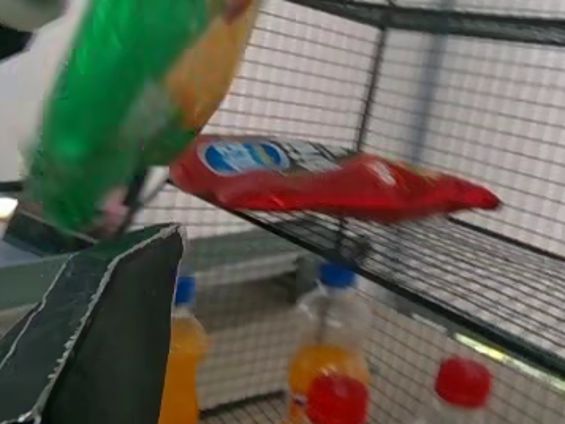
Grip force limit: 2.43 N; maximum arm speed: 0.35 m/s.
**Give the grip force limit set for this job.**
2.43 N

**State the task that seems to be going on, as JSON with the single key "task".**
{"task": "picking or placing packaged goods on a wire mesh shelf"}

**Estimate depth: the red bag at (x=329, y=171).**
15.1 in

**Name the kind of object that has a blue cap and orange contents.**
A plastic drink bottle

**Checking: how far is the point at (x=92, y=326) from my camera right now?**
2.8 in

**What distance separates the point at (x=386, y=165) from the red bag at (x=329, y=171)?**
1.6 in

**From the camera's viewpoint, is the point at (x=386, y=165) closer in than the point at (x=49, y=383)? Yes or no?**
no

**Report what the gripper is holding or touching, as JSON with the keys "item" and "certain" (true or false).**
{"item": "green and orange packet, seemingly held", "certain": false}

